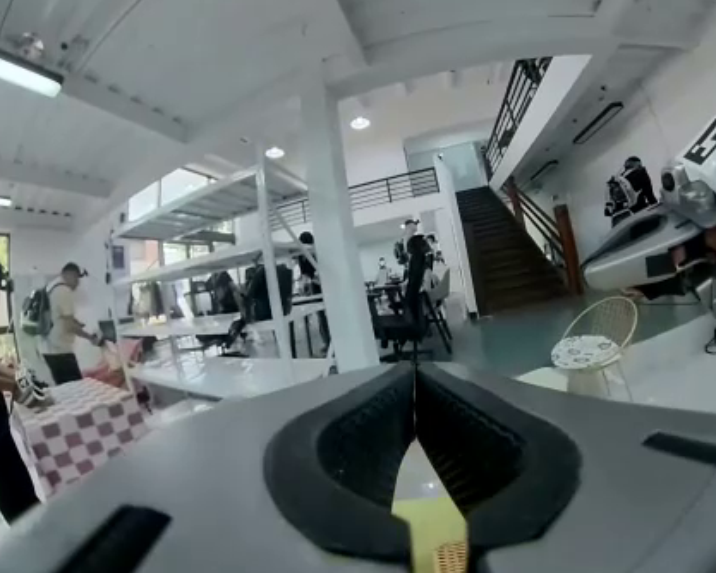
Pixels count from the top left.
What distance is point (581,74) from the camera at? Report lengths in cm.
131 centimeters.
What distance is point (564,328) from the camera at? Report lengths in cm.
195 centimeters.
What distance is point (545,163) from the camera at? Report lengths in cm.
397 centimeters.
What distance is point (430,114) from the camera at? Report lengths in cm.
614 centimeters.
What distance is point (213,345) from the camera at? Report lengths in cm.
306 centimeters.
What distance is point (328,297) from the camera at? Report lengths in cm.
177 centimeters.
